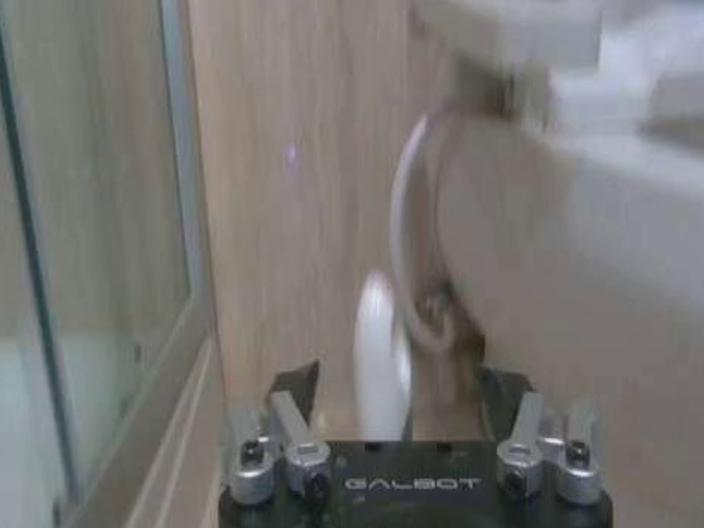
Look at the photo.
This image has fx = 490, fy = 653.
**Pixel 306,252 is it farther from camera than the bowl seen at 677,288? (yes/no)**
yes

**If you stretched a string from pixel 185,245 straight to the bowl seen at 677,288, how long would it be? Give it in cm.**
roughly 70.5cm

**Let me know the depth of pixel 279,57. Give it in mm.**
roughly 760mm

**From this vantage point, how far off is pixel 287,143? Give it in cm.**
roughly 78.5cm

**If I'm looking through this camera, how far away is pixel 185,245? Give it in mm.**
roughly 803mm

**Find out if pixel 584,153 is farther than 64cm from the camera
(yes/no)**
no

